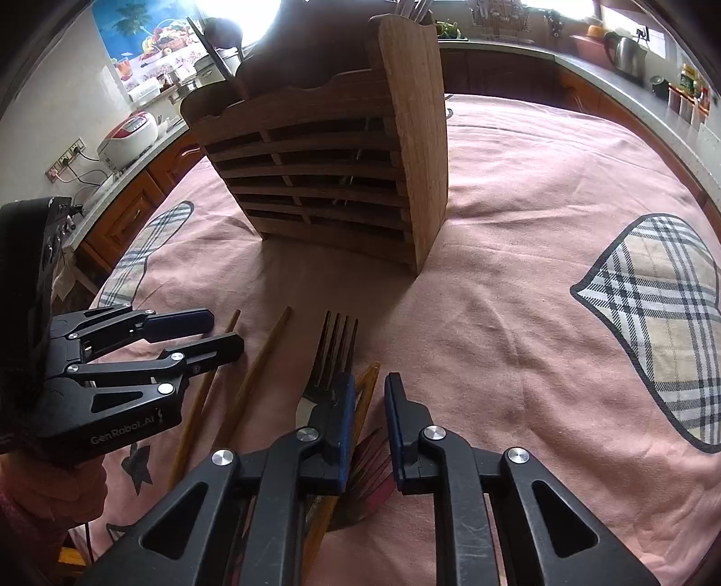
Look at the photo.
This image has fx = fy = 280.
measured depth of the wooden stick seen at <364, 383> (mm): 127
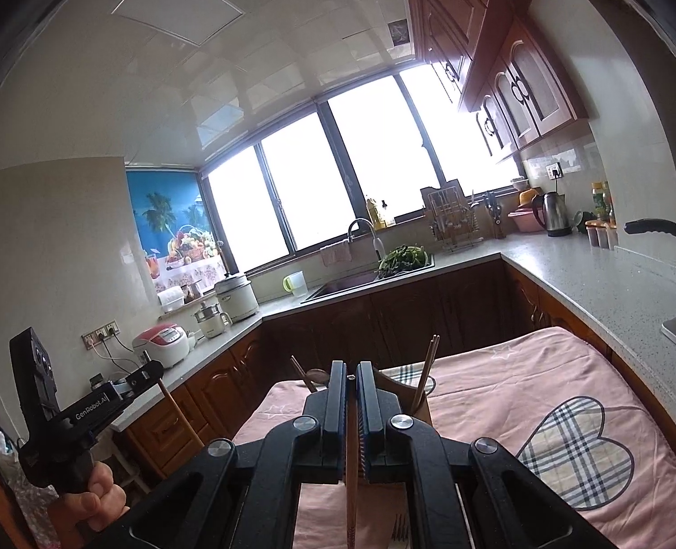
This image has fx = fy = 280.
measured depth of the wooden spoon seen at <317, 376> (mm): 366
